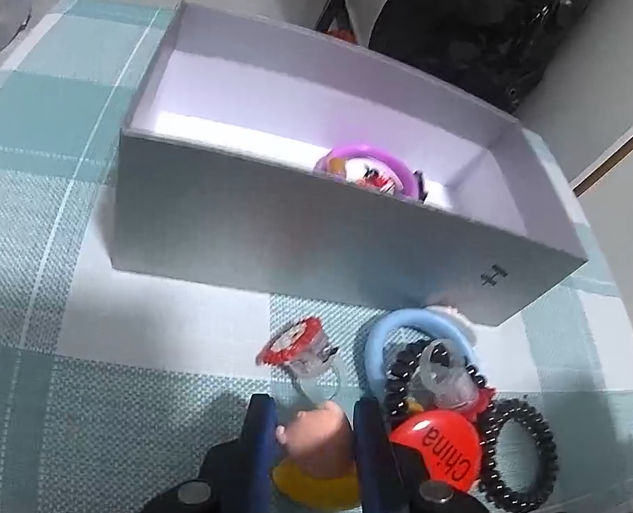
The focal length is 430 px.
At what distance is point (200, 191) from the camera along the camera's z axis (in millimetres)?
116

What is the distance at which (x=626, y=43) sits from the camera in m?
0.362

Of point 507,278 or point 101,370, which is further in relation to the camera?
point 507,278

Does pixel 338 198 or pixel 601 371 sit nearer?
pixel 338 198

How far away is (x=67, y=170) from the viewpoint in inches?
6.16

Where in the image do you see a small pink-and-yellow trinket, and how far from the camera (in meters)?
(317,453), 0.107 meters

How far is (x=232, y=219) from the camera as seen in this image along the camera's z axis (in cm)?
12.7

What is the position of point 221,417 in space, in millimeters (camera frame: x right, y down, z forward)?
(-31, 51, 129)

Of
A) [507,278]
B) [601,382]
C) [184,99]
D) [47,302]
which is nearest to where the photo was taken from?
[47,302]

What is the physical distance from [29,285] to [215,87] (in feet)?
0.396

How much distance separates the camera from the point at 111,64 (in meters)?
0.205

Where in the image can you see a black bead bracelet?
[401,382]

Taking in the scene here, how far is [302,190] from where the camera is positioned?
0.392 ft

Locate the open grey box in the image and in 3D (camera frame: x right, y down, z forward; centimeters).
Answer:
(313, 239), at (-0.1, -0.6, 13.8)

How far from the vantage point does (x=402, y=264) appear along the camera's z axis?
0.502ft

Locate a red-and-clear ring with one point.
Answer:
(303, 354)

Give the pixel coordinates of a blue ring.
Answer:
(408, 329)

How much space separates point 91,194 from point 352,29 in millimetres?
1297

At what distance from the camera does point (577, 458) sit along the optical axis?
0.583 feet

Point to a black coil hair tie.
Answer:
(520, 455)

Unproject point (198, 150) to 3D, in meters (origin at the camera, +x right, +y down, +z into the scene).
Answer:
(-0.030, -0.027, 0.105)

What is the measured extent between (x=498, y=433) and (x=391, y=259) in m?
0.088

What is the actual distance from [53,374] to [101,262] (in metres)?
0.045
